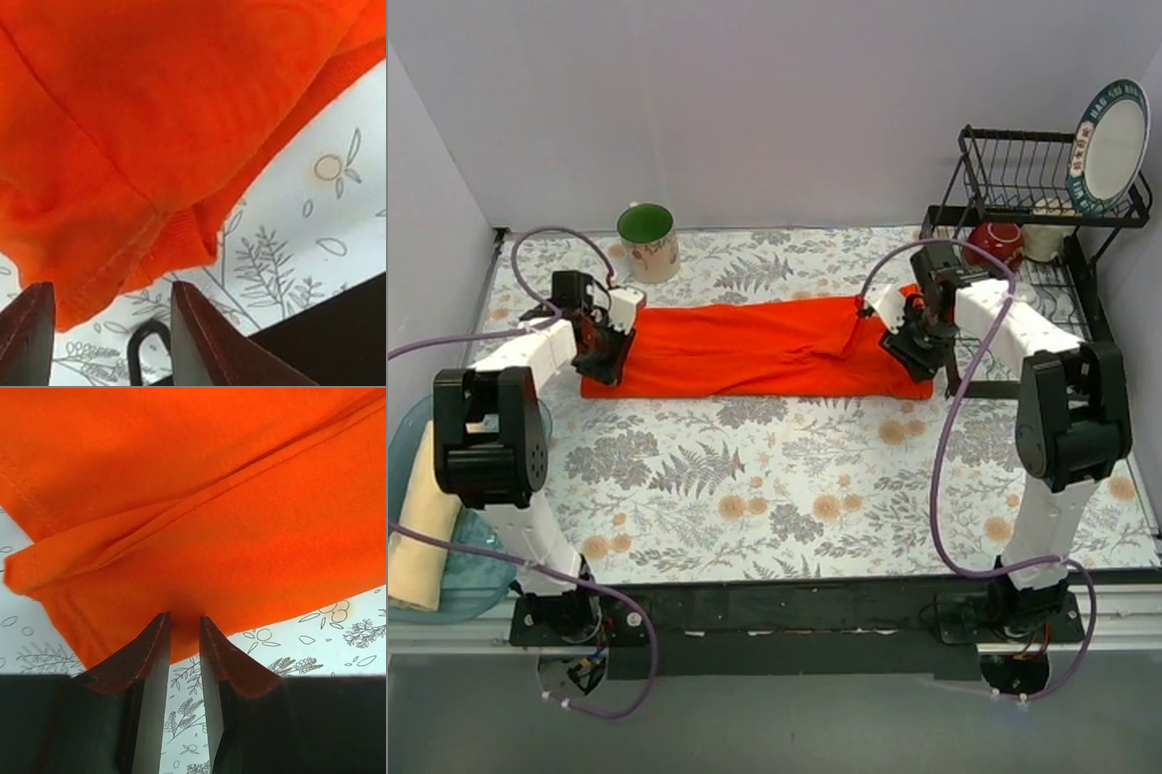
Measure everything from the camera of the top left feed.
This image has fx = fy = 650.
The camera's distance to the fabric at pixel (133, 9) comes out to 15.3 centimeters.
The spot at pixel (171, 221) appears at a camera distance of 18.2 centimeters.
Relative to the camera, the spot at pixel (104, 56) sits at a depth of 15.8 centimeters.
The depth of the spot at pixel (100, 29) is 15.5 centimeters.
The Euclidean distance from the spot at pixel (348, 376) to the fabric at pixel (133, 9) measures 10.6 centimeters.
